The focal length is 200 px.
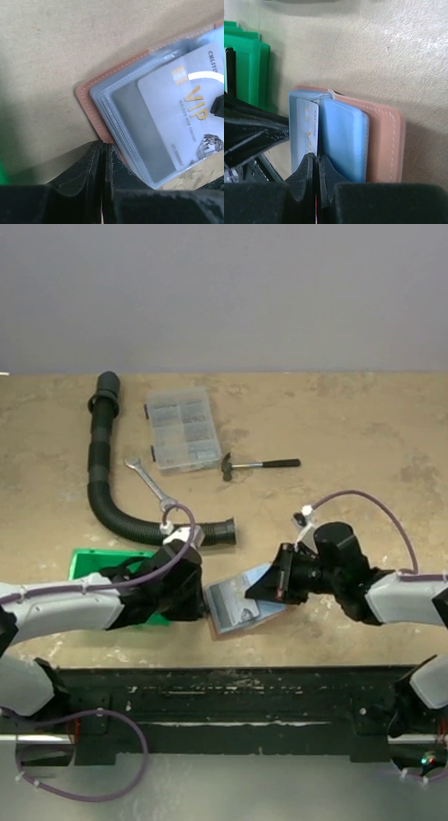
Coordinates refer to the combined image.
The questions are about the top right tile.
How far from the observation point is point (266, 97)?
0.928 ft

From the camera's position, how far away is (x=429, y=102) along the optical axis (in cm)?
11.8

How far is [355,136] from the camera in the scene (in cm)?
10.9

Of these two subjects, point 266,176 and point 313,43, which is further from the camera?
point 266,176

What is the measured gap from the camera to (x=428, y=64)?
0.116m

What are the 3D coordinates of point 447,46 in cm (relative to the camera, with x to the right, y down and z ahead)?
(5.7, -3.3, 10.8)

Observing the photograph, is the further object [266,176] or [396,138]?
[266,176]

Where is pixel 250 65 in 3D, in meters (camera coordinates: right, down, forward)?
(-0.097, -0.053, 0.224)

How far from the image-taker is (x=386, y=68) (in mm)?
136

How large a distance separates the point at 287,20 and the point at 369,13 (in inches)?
4.41

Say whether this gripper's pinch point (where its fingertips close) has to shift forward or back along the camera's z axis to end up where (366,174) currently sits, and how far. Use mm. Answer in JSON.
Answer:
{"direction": "back", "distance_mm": 34}

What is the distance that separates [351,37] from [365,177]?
0.329 ft

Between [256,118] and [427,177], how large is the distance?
0.508ft

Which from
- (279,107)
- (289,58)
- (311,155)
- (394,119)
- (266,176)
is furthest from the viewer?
(266,176)

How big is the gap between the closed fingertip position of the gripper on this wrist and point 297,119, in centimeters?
3.6

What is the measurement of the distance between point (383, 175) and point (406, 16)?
0.299ft

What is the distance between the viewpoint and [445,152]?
0.116 m

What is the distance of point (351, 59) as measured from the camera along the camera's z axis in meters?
0.157

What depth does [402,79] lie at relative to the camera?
129 millimetres

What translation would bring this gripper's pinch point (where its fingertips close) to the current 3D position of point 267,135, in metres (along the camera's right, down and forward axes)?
(-0.058, -0.004, 0.060)

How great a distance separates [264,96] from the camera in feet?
0.899

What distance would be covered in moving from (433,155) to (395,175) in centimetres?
3.4

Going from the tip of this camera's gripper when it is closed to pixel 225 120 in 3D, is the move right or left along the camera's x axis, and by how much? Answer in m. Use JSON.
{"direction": "left", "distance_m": 0.084}

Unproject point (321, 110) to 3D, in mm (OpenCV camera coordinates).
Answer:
(-10, -1, 136)

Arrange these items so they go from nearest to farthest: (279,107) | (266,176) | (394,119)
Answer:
(394,119) → (279,107) → (266,176)

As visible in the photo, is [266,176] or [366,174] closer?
[366,174]
